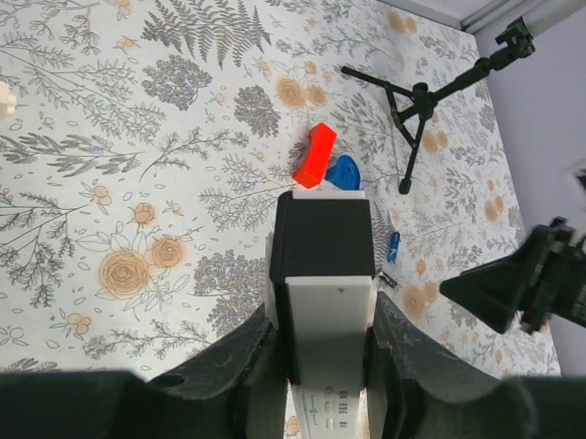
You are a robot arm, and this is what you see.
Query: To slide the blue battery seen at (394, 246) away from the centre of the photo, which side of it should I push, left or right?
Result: Left
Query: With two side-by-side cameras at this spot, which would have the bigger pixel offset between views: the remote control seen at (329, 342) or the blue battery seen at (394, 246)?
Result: The remote control
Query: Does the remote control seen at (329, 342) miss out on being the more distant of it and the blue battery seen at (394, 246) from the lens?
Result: Yes
